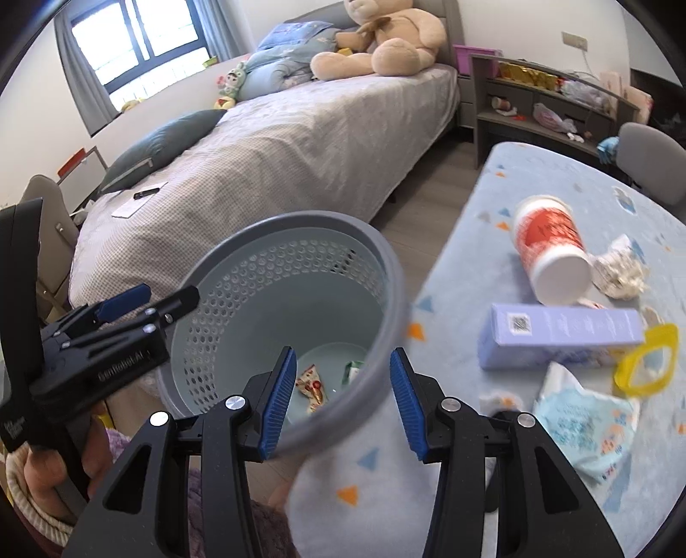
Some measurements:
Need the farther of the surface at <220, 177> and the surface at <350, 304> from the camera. The surface at <220, 177>.
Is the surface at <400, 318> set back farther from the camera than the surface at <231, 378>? No.
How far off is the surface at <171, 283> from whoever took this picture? 0.415 m.
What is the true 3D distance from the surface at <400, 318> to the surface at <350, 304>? 0.186 m.
